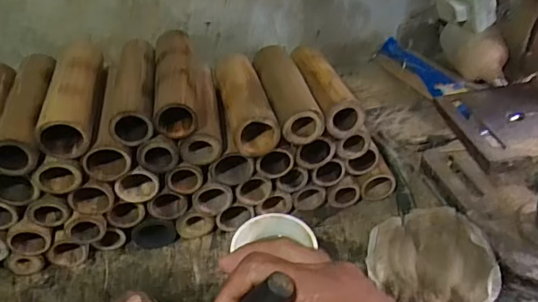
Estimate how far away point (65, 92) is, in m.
0.57
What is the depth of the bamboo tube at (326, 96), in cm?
68.0
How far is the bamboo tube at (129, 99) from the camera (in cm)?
62.3
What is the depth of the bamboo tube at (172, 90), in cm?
62.3
